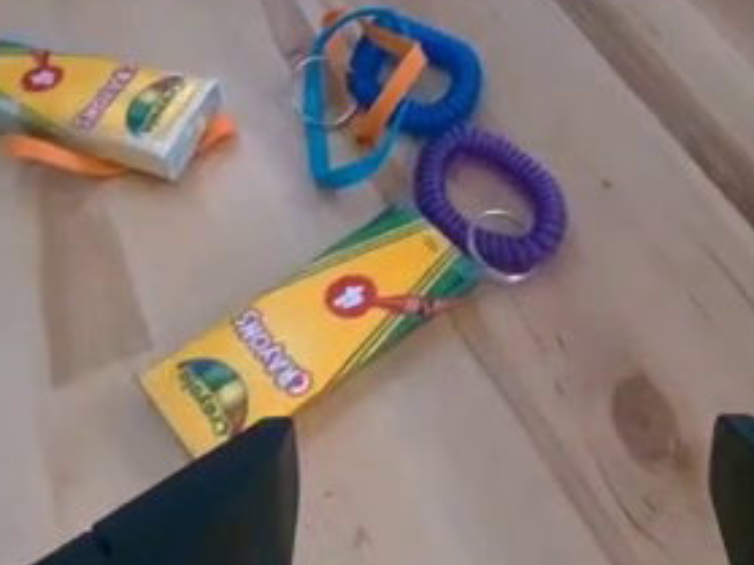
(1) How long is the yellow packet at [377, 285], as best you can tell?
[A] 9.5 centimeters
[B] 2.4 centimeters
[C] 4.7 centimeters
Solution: A
